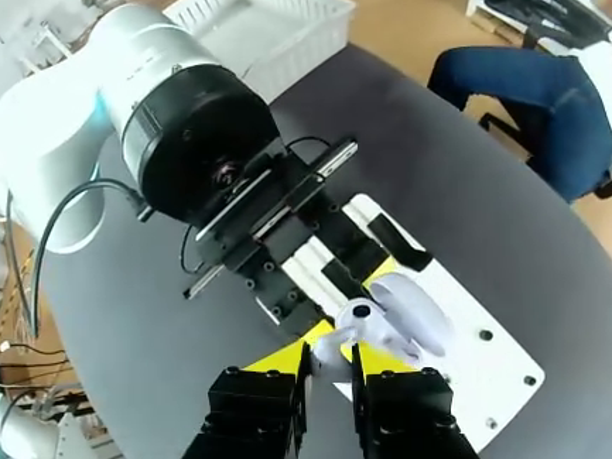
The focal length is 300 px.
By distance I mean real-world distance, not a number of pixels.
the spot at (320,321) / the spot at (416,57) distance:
1.54 meters
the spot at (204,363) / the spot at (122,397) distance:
0.17 meters
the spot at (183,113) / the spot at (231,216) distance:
0.07 meters
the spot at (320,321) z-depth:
0.15 meters
